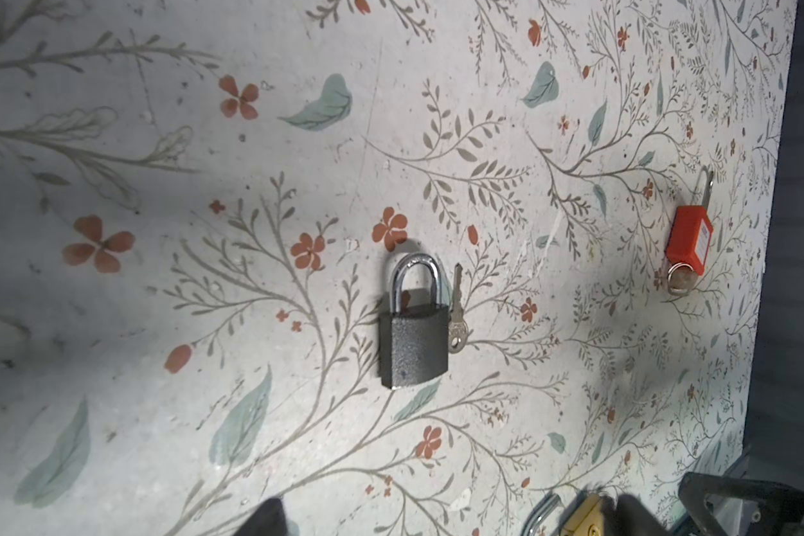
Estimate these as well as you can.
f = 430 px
Q: If x increases rightward in the image, is the image x of the red padlock located at column 693, row 226 minus the image x of the black padlock located at column 414, row 351 positive or negative?
A: positive
Q: From the camera's view, which of left or right makes the statement 'the silver key located at column 461, row 341 lies to the ___ of the red padlock located at column 693, row 226' true?
A: left
Q: Which has less clearance from the photo's bottom edge, the silver key located at column 461, row 341 or the red padlock located at column 693, row 226?
A: the silver key
Q: If a depth cutoff kept only the closer of the red padlock located at column 693, row 226 and the black padlock located at column 414, row 351, would the red padlock located at column 693, row 226 be cut out?
A: yes
Q: Reading the image from its top edge downward, does the black padlock located at column 414, row 351 come before the red padlock located at column 693, row 226?
A: no
Q: In a depth map where nearer surfaces are rendered brighter, which of the silver key located at column 461, row 341 or the red padlock located at column 693, row 226 would appear darker?
A: the red padlock
